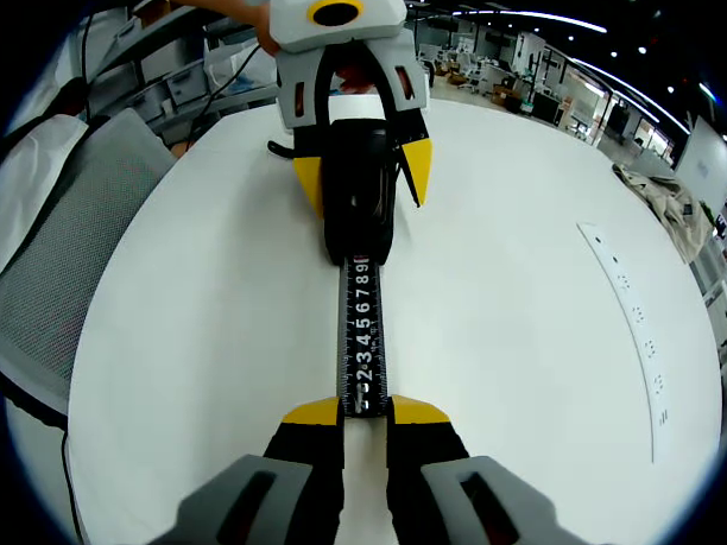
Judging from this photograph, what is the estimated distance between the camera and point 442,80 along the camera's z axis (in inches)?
152.94

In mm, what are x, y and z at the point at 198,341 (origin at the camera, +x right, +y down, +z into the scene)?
(-112, 46, 140)

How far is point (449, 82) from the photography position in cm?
374.6

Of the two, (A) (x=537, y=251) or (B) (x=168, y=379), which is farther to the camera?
(A) (x=537, y=251)

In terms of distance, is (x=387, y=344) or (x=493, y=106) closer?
(x=387, y=344)

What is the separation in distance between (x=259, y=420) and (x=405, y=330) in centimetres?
10.2

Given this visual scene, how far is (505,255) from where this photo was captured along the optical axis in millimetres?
184

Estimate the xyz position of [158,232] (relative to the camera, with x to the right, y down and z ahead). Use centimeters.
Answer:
(-22.7, -4.7, 20.8)

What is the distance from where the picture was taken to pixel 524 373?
127 mm

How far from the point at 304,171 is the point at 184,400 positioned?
0.172 metres

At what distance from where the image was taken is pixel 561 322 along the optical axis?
0.480ft

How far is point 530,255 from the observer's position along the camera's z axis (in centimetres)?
18.4

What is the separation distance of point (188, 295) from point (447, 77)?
5.704m

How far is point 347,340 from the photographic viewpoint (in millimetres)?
131

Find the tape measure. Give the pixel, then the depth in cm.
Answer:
(358,189), 13.3 cm

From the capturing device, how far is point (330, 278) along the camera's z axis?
170 millimetres

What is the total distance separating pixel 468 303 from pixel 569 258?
138 mm

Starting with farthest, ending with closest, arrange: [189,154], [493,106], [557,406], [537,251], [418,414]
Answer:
[493,106], [189,154], [537,251], [557,406], [418,414]
